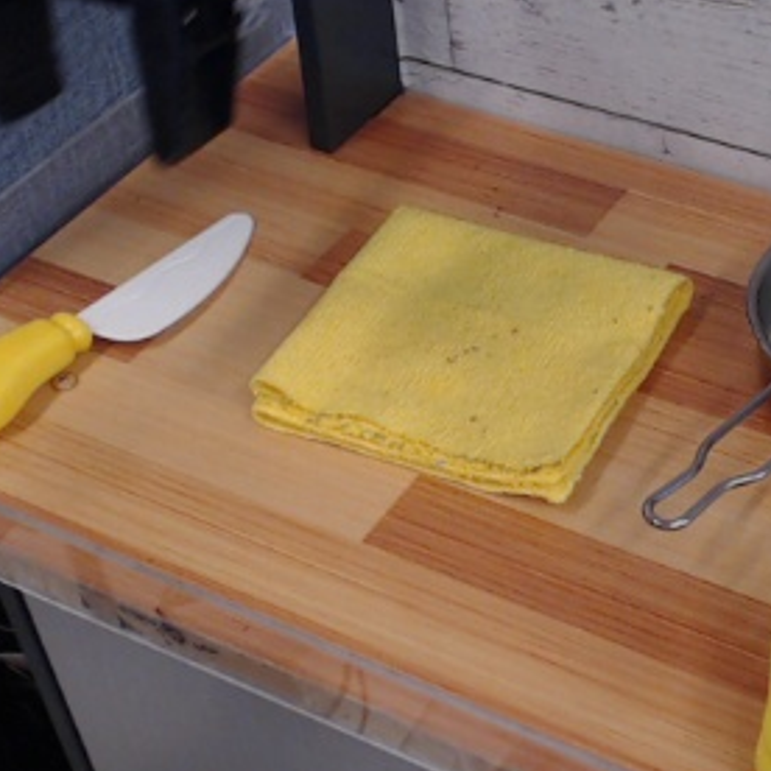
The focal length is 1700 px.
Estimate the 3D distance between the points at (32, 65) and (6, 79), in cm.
1.0
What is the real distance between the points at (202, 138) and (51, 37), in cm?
5.9
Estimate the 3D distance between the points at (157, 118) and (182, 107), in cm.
0.9
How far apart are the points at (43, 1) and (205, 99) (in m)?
0.059
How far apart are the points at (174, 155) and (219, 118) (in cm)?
2.0
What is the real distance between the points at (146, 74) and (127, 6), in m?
0.018
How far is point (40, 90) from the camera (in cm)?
47.1
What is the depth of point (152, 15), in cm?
41.3
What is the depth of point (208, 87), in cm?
44.5
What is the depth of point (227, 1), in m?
0.412
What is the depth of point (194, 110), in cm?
44.3
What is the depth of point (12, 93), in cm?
46.1
